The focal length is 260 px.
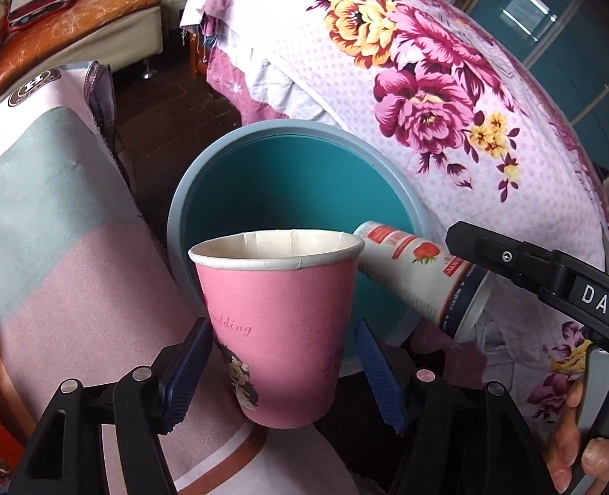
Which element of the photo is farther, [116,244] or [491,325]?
[491,325]

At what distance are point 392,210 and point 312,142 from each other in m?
0.11

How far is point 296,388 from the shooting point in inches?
3.71

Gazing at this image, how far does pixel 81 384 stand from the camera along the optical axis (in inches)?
2.13

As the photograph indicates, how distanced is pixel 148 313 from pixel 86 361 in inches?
1.79

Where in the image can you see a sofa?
[75,34]

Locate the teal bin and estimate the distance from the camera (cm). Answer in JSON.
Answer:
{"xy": [289, 180], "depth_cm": 31.1}

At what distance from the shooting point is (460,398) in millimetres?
65

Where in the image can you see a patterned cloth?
(53, 236)

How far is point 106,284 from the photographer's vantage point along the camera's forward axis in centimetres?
10.6

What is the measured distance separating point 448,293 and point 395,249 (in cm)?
5.0

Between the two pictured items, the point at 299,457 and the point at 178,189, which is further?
the point at 178,189

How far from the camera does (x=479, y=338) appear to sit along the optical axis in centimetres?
33.3

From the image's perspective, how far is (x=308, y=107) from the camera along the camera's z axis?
0.39 meters

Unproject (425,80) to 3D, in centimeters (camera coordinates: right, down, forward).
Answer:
(14.0, -18.7, 23.2)

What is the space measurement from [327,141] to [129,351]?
0.25 meters

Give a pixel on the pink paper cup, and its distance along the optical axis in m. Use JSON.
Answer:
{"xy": [277, 339], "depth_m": 0.086}

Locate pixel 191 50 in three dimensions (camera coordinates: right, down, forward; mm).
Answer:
(-308, -575, 550)

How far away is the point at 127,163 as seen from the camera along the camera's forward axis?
0.44m

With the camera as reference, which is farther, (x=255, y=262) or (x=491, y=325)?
(x=491, y=325)

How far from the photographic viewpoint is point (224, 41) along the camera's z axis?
1.289 ft
